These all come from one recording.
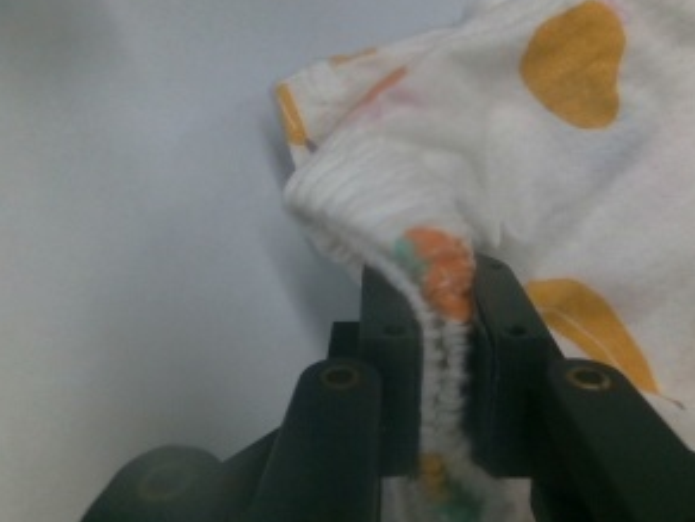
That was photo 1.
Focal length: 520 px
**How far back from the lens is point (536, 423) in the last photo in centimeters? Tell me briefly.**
Close to 6.9cm.

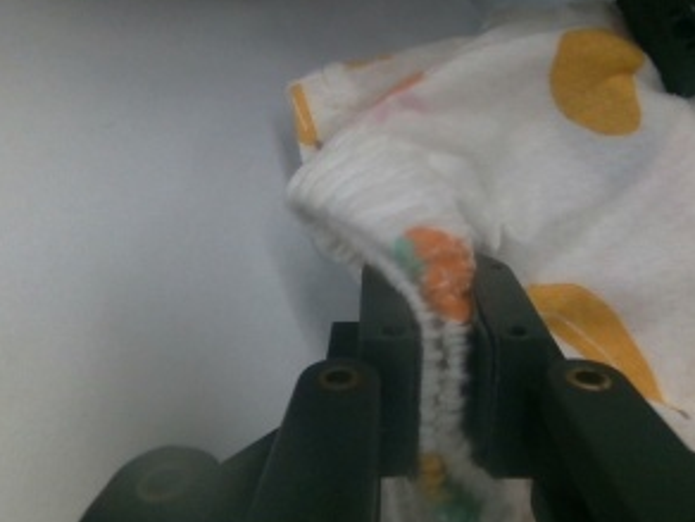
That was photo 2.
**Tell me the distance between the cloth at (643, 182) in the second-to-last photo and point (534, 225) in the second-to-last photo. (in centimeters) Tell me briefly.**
Somewhere around 2.8cm.

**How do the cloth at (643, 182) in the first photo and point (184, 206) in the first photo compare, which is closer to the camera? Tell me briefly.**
the cloth at (643, 182) in the first photo

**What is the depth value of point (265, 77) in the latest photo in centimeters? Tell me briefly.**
15.0cm, roughly.

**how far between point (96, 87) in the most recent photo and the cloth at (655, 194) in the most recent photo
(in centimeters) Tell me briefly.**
Somewhere around 14.7cm.

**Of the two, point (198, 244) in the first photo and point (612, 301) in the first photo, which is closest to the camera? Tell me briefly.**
Point (612, 301) in the first photo is closer to the camera.

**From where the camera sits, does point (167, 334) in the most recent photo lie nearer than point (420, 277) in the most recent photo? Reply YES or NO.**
NO.

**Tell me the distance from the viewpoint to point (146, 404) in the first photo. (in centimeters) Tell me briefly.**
Depth: 11.1cm.

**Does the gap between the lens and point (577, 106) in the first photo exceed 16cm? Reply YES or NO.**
NO.

